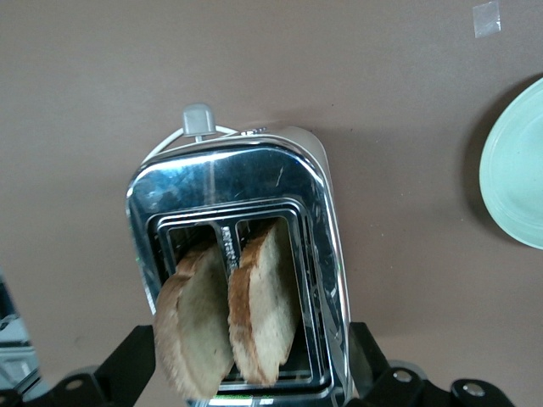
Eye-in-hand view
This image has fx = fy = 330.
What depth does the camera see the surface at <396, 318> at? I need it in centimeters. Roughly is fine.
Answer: Maybe 44 cm.
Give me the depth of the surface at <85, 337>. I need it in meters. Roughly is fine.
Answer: Roughly 0.51 m.
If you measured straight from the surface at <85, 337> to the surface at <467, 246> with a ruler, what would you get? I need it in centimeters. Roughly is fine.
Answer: ~57 cm
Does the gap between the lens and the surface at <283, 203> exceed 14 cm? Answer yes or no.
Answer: Yes.
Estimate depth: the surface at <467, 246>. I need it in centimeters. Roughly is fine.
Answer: 40 cm from the camera.
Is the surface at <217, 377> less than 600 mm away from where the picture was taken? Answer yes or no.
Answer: Yes.
